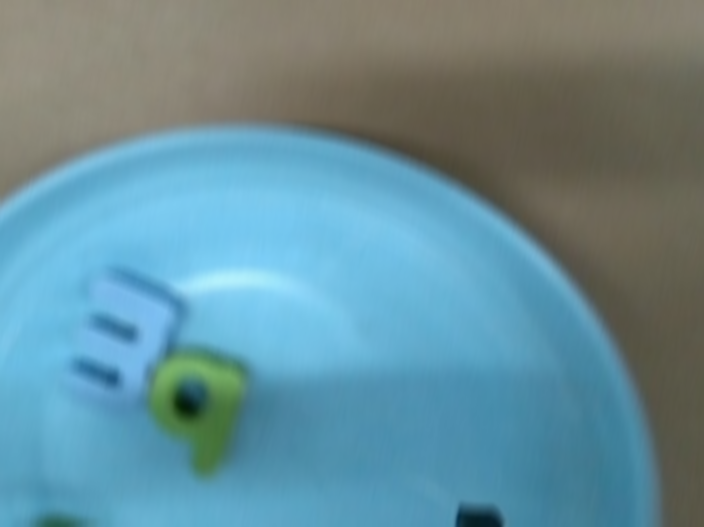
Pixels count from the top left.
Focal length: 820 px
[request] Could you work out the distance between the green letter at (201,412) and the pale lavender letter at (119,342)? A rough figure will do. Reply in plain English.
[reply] I'd say 29 millimetres.
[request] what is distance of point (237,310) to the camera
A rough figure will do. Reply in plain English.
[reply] Somewhere near 218 millimetres.
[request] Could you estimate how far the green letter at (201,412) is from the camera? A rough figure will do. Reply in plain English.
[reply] Maybe 217 millimetres.
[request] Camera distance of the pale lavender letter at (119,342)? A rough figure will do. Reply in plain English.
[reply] Roughly 213 millimetres.
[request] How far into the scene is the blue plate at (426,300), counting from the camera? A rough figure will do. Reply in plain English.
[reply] I'd estimate 216 millimetres.
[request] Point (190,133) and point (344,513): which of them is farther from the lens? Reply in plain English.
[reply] point (344,513)
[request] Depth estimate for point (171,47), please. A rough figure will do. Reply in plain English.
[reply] It's roughly 209 millimetres from the lens.
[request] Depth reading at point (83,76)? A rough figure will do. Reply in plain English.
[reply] Roughly 210 millimetres.
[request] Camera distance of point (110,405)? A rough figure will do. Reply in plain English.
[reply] Somewhere near 216 millimetres.
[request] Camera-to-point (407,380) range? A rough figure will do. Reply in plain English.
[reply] 223 millimetres or so.
